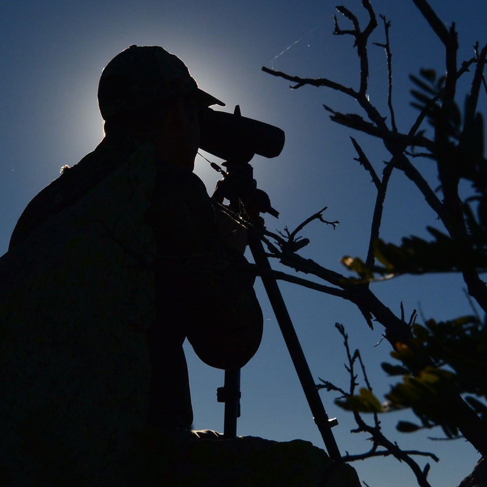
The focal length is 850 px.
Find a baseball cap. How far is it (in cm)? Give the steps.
Pixel: (146, 80)
Edge pixels: (98, 82), (224, 103)
Size in pixels = sqrt((224 - 98)^2 + (103 - 82)^2) = 128 px
Real size ≈ 27.7 cm
Depth = focal length * real size / size in pixels = 850 * 27.7 / 128 = 183.9 cm
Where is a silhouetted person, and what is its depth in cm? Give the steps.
Pixel: (175, 225)
Edge pixels: (123, 51), (190, 423)
Size in pixels = sqrt((190 - 123)^2 + (423 - 51)^2) = 378 px
Real size ≈ 72.8 cm
Depth = focal length * real size / size in pixels = 850 * 72.8 / 378 = 163.7 cm
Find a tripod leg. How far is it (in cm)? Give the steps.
Pixel: (295, 353)
Edge pixels: (250, 235), (335, 460)
Size in pixels = sqrt((335 - 250)^2 + (460 - 235)^2) = 241 px
Real size ≈ 53.3 cm
Depth = focal length * real size / size in pixels = 850 * 53.3 / 241 = 188.0 cm
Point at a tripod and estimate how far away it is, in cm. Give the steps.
Pixel: (229, 392)
Edge pixels: (235, 160), (333, 459)
Size in pixels = sqrt((333 - 235)^2 + (459 - 160)^2) = 315 px
Real size ≈ 73.7 cm
Depth = focal length * real size / size in pixels = 850 * 73.7 / 315 = 198.9 cm
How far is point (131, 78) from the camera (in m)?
1.85
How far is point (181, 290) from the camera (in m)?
1.59
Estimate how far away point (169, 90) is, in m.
1.84
